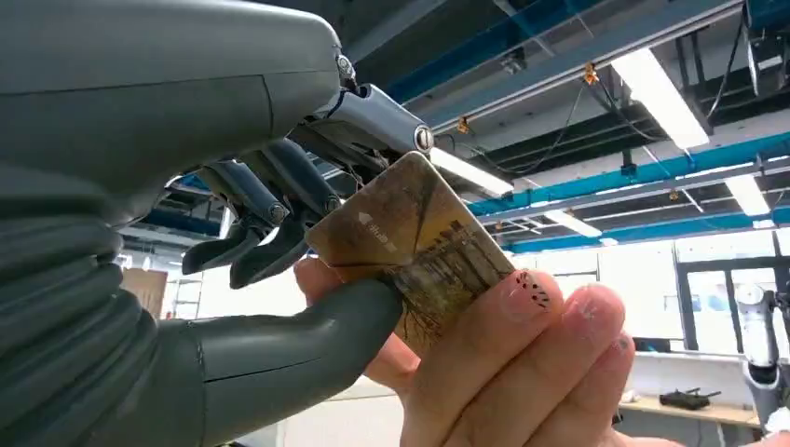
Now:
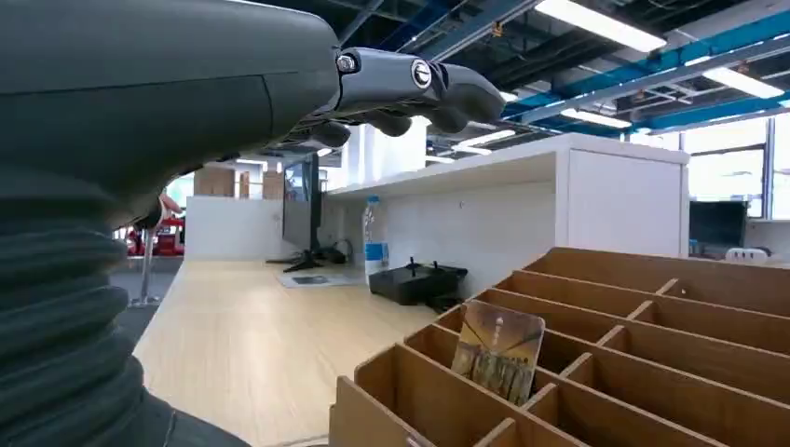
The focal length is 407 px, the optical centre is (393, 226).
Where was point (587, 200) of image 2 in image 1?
out of view
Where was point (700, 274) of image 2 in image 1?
out of view
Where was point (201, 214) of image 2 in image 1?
out of view
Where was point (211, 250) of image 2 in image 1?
out of view
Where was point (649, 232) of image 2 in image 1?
out of view
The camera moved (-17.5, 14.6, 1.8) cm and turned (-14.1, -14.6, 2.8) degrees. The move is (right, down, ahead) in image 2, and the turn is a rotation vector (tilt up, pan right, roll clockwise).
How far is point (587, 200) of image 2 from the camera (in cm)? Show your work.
Same point in image 1: out of view, so can't triangulate
Depth ≈ 42.1 cm
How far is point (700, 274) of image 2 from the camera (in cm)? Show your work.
Same point in image 1: out of view, so can't triangulate
Depth ≈ 22.3 cm
